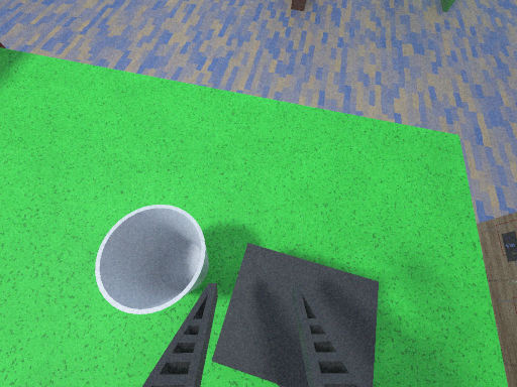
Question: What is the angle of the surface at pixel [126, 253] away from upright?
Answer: Approx. 8°.

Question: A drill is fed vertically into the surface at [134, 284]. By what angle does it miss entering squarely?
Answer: Approx. 82°.

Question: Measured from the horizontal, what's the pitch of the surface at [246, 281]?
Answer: Approx. 0°.

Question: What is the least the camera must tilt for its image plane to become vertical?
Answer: Approx. 66°.

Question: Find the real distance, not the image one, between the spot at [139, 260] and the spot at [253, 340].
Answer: Approx. 128 mm.

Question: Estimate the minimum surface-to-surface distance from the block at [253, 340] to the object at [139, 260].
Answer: Approx. 27 mm.

